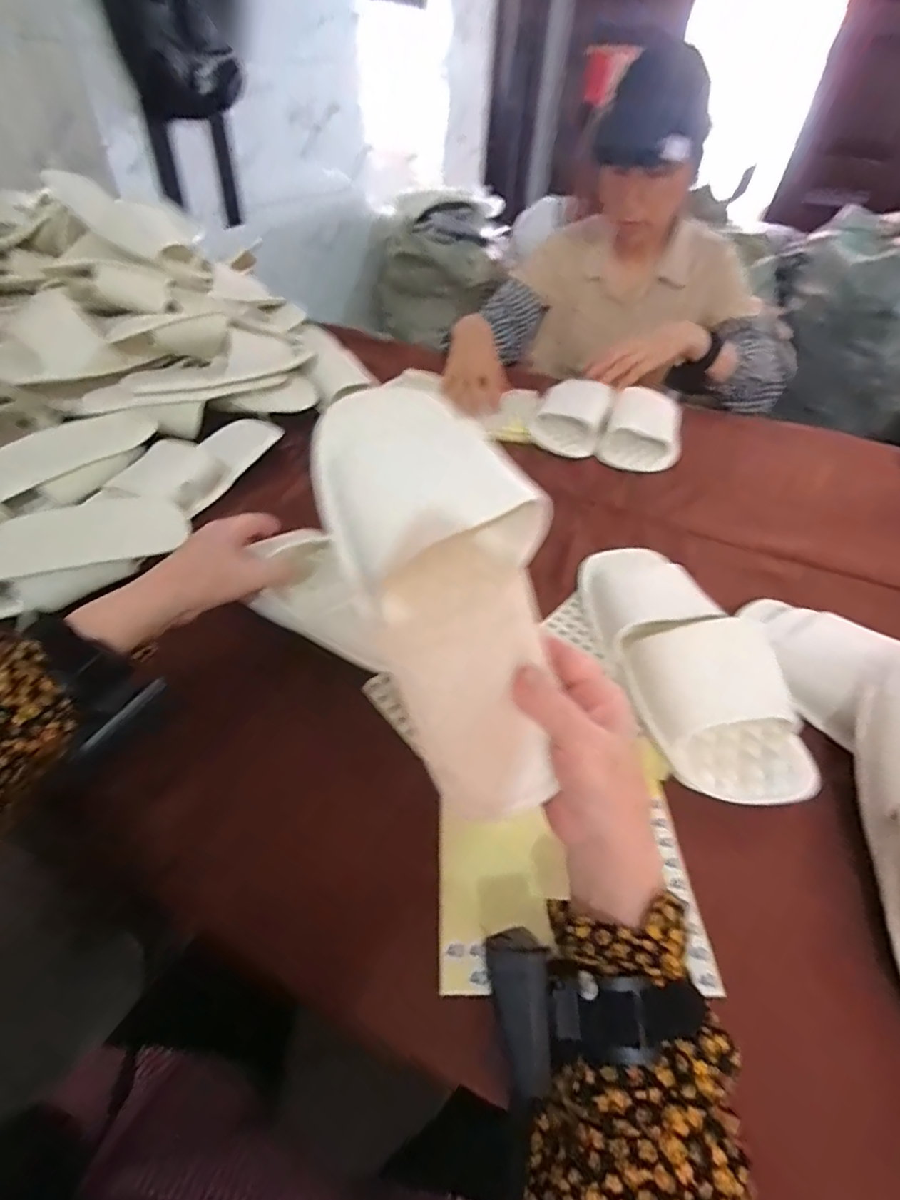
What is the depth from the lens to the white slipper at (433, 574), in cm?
31.4
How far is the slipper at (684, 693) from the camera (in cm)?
48.2
